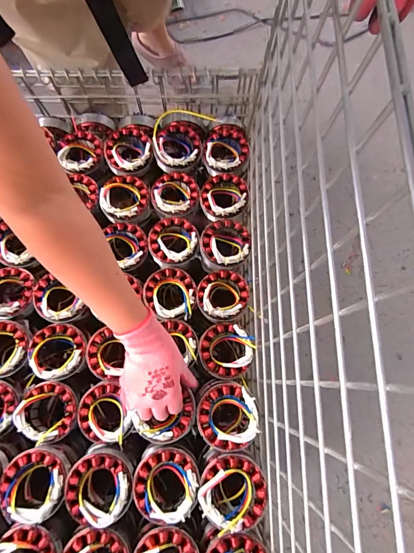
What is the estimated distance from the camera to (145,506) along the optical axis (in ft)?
1.467

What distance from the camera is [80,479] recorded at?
460 mm

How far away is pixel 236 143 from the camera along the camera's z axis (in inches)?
25.66

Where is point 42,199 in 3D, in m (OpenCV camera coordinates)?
(-0.152, -0.071, 0.324)

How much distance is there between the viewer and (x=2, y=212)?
32.7 cm

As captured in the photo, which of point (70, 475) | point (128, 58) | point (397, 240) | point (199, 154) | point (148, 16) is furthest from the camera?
point (397, 240)

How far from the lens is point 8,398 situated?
531 millimetres

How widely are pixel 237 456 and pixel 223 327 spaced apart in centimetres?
18.6

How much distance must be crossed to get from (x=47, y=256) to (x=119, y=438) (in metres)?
0.290

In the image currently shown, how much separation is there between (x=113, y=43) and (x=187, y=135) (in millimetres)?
186

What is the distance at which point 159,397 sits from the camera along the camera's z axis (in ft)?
1.428

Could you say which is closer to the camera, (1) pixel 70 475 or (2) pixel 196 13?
(1) pixel 70 475

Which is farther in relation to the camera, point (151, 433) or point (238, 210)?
point (238, 210)

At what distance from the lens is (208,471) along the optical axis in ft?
1.527

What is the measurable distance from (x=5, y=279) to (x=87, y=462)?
32.5 cm

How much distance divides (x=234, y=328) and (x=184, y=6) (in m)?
1.300

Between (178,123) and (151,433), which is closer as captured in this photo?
(151,433)

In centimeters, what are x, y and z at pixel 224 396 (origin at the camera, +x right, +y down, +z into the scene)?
(2.4, 17.2, 50.2)

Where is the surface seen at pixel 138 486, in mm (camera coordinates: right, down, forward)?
(-90, 275, 460)

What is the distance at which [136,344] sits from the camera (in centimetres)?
43.3

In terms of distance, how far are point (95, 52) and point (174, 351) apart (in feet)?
1.836

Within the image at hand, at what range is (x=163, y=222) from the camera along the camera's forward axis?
612 millimetres

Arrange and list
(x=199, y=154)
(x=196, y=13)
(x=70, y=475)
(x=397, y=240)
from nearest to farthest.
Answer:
(x=70, y=475) < (x=199, y=154) < (x=397, y=240) < (x=196, y=13)
